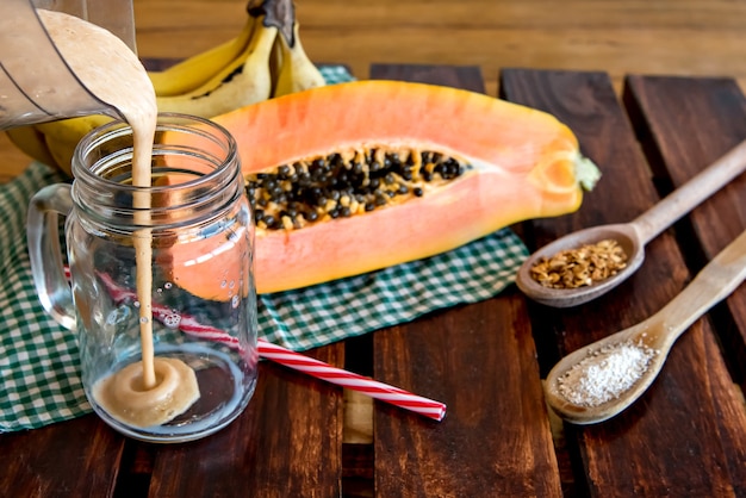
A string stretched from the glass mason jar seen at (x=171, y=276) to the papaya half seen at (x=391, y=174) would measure 0.144 metres.
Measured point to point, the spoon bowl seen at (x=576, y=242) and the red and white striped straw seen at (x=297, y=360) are 0.174 metres apart.
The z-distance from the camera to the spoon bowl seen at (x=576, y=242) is 0.794 metres.
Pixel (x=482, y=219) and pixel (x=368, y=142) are 0.076 metres apart.
